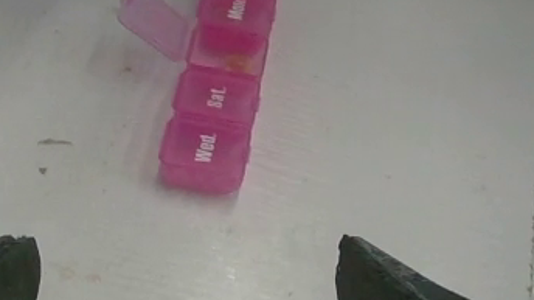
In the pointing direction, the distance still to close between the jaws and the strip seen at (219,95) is 0.133 m.
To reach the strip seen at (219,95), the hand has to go right.
